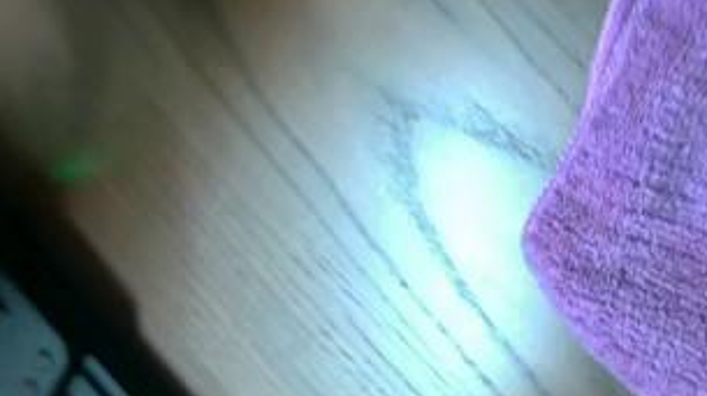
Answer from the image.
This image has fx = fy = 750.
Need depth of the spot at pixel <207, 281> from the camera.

32.0 centimeters, roughly.

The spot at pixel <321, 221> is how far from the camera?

I'd say 28.3 centimeters.

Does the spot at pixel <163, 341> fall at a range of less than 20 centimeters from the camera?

Nope.

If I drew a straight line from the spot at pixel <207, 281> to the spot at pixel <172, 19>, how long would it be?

Around 10.5 centimeters, point to point.

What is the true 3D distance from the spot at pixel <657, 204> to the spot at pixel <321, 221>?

Looks like 12.3 centimeters.

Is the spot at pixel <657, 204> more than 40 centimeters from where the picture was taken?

Nope.

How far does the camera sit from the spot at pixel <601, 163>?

It's 22.0 centimeters away.

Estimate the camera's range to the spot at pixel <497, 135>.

Depth: 23.8 centimeters.

